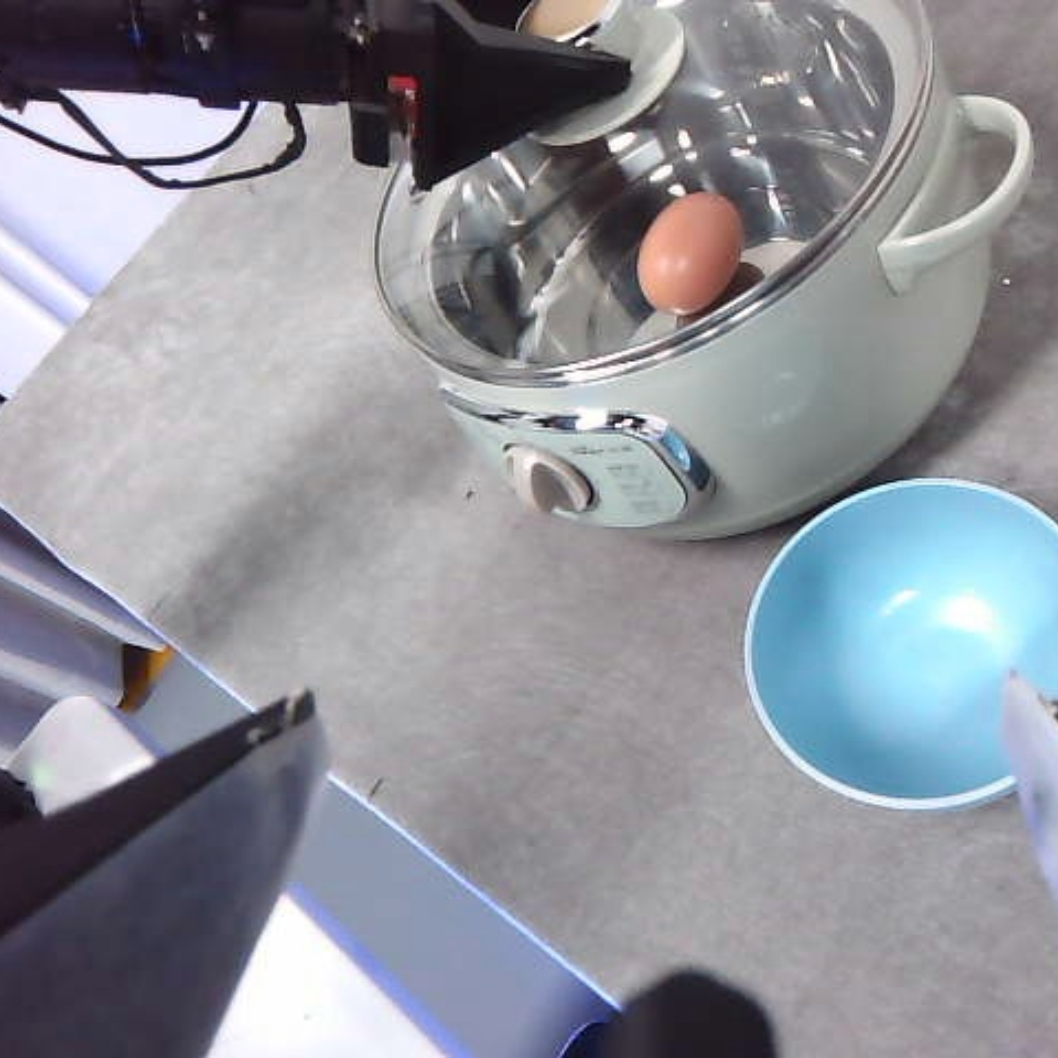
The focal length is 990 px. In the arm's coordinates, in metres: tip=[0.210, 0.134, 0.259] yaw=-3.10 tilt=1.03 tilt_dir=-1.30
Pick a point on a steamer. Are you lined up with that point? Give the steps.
Steamer: pixel (810, 397)
Spot straight below the gripper: (935, 1025)
Error right in the image ≈ -0.004 m
Error up in the image ≈ 0.188 m
Image right, in the arm's axes = (cos(yaw), sin(yaw)) = (cos(-3.10), sin(-3.10)) = (-0.999, -0.042)
Image up, in the arm's axes = (-sin(yaw), cos(yaw)) = (0.042, -0.999)
Move = error right × image right + error up × image up = -0.004 × (-0.999, -0.042) + 0.188 × (0.042, -0.999) = (0.012, -0.188) m
New position = tip + move = (0.210, 0.134) + (0.012, -0.188) = (0.222, -0.054) m
Length of the move = √(0.012² + (-0.188)²) = 0.188 m
Lined up (within 0.02 m)? 0.188 ≥ 0.02, so no
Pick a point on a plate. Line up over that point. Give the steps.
Plate: pixel (924, 642)
Spot straight below the gripper: (935, 1025)
Error right in the image ≈ 0.017 m
Error up in the image ≈ 0.126 m
Image right, in the arm's axes = (cos(yaw), sin(yaw)) = (cos(-3.10), sin(-3.10)) = (-0.999, -0.042)
Image up, in the arm's axes = (-sin(yaw), cos(yaw)) = (0.042, -0.999)
Move = error right × image right + error up × image up = 0.017 × (-0.999, -0.042) + 0.126 × (0.042, -0.999) = (-0.012, -0.127) m
New position = tip + move = (0.210, 0.134) + (-0.012, -0.127) = (0.198, 0.007) m
Length of the move = √((-0.012)² + (-0.127)²) = 0.128 m
Lined up before moving (within 0.02 m)? 0.128 ≥ 0.02, so no
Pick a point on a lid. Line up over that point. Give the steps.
Lid: pixel (787, 133)
Spot straight below the gripper: (935, 1025)
Error right in the image ≈ -0.002 m
Error up in the image ≈ 0.341 m
Image right, in the arm's axes = (cos(yaw), sin(yaw)) = (cos(-3.10), sin(-3.10)) = (-0.999, -0.042)
Image up, in the arm's axes = (-sin(yaw), cos(yaw)) = (0.042, -0.999)
Move = error right × image right + error up × image up = -0.002 × (-0.999, -0.042) + 0.341 × (0.042, -0.999) = (0.016, -0.341) m
New position = tip + move = (0.210, 0.134) + (0.016, -0.341) = (0.226, -0.207) m
Length of the move = √(0.016² + (-0.341)²) = 0.341 m
Lined up before moving (within 0.02 m)? 0.341 ≥ 0.02, so no
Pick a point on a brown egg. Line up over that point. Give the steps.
Brown egg: pixel (693, 252)
Spot straight below the gripper: (935, 1025)
Error right in the image ≈ -0.049 m
Error up in the image ≈ 0.288 m
Image right, in the arm's axes = (cos(yaw), sin(yaw)) = (cos(-3.10), sin(-3.10)) = (-0.999, -0.042)
Image up, in the arm's axes = (-sin(yaw), cos(yaw)) = (0.042, -0.999)
Move = error right × image right + error up × image up = -0.049 × (-0.999, -0.042) + 0.288 × (0.042, -0.999) = (0.061, -0.286) m
New position = tip + move = (0.210, 0.134) + (0.061, -0.286) = (0.271, -0.152) m
Length of the move = √(0.061² + (-0.286)²) = 0.292 m
Lined up before moving (within 0.02 m)? 0.292 ≥ 0.02, so no
